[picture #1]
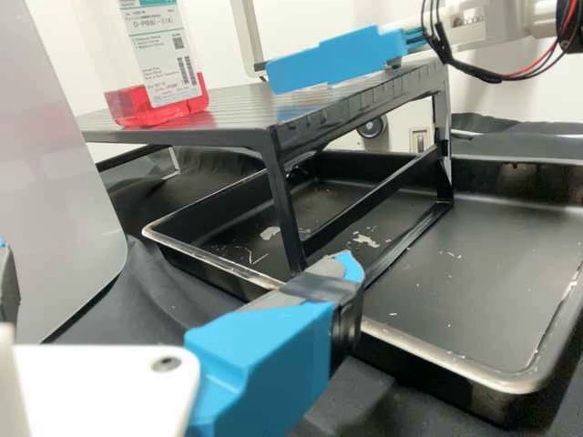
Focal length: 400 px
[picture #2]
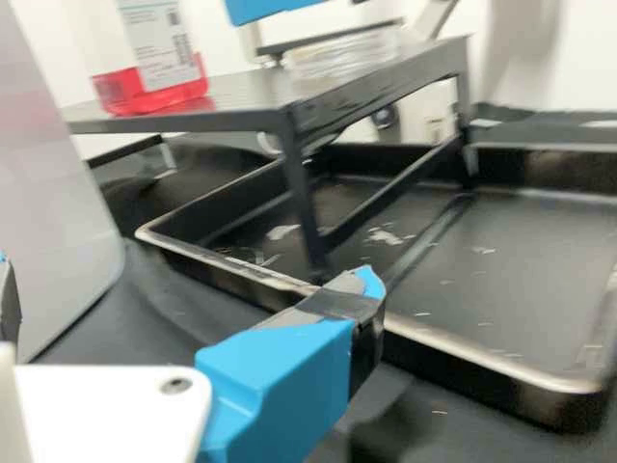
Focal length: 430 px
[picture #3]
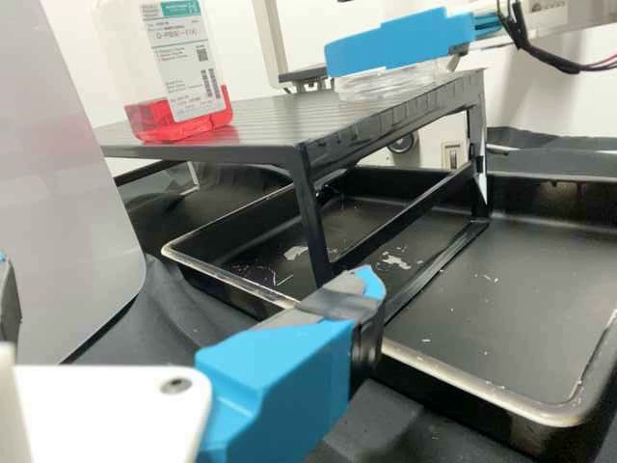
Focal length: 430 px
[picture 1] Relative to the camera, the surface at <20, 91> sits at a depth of 355 mm.
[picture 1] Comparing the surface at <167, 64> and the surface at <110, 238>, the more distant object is the surface at <110, 238>.
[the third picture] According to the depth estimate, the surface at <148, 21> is 331 mm from the camera.
